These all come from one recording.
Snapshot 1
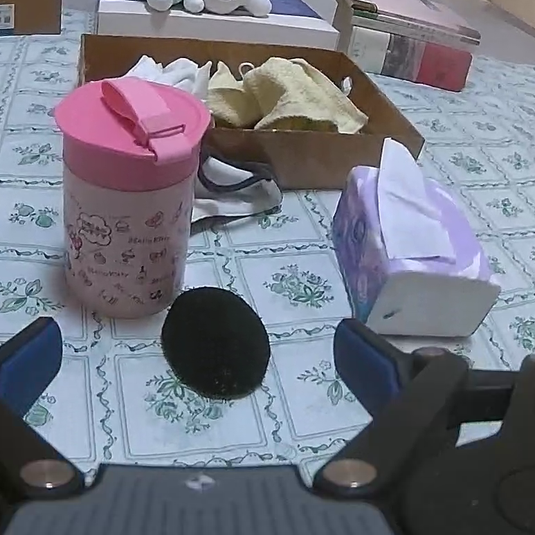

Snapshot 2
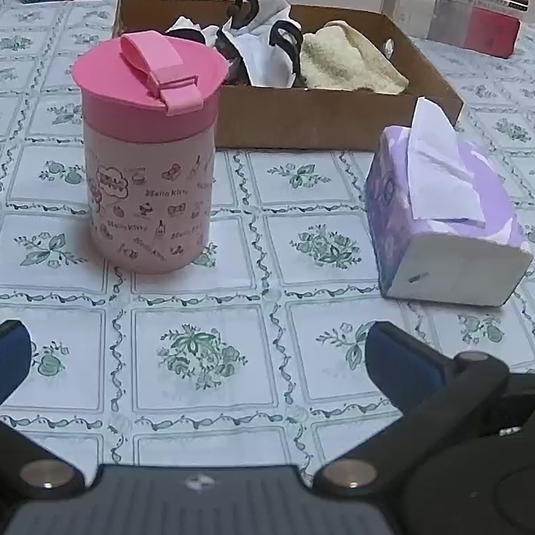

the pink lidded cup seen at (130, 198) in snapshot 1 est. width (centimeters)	8.0
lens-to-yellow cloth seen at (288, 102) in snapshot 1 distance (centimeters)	47.8
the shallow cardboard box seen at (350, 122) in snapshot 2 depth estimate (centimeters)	45.5
